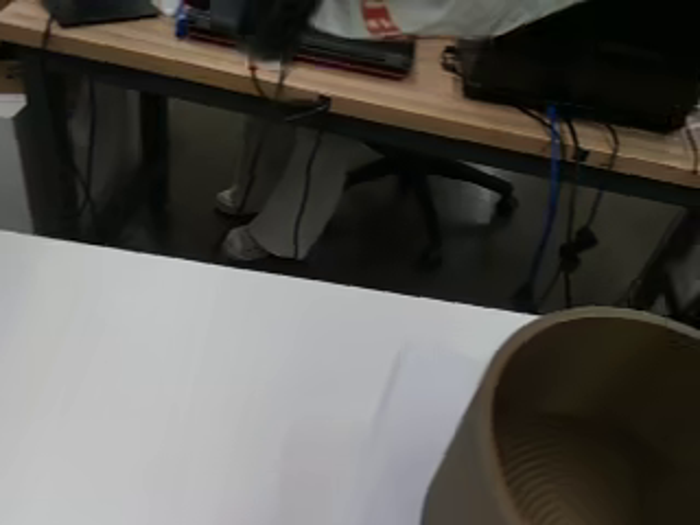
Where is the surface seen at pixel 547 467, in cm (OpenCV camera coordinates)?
(10.9, 11.5, 37.5)

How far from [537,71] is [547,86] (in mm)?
33

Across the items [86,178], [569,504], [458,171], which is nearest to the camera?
[569,504]

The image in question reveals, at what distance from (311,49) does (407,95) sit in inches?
6.81

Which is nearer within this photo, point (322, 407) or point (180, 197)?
point (322, 407)

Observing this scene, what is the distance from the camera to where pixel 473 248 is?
1.909 m

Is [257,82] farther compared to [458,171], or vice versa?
[458,171]

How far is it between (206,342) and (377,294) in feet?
0.518

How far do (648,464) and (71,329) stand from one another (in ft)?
1.346

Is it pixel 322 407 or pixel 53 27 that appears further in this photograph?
pixel 53 27

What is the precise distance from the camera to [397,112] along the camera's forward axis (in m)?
1.027

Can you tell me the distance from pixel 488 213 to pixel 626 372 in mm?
1719

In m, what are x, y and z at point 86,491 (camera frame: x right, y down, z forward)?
(-0.169, 0.146, 0.426)

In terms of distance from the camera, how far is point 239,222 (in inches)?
69.69

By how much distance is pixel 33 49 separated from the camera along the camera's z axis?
1.057 meters

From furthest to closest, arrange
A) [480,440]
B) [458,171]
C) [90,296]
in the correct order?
[458,171]
[90,296]
[480,440]

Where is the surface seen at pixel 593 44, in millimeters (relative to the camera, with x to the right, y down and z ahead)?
(359, -325, 999)

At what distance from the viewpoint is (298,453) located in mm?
470

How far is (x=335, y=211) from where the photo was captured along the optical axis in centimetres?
192.6

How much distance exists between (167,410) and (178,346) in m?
0.057

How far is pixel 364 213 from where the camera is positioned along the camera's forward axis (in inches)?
76.25

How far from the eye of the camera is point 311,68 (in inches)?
42.13

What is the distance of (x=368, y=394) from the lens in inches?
20.26
